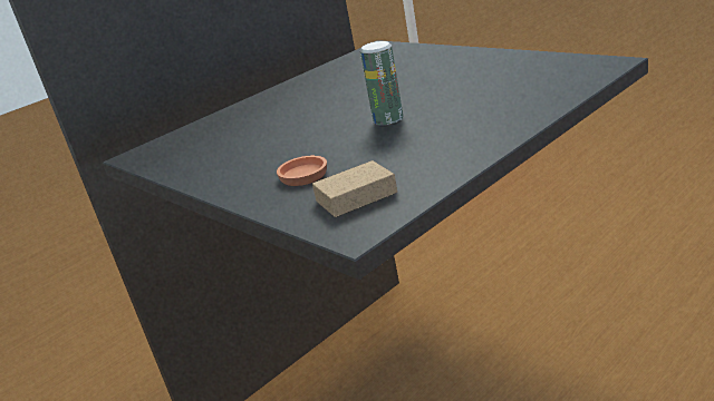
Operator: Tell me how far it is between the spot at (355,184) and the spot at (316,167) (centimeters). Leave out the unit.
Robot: 15.3
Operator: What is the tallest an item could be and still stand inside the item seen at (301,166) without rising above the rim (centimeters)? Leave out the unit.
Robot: 1.2
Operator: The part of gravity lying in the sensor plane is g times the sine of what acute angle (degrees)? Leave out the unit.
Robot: 64
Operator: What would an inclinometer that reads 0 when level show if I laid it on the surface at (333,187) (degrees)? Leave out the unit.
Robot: 0
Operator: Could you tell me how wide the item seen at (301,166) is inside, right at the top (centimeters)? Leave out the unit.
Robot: 6.7
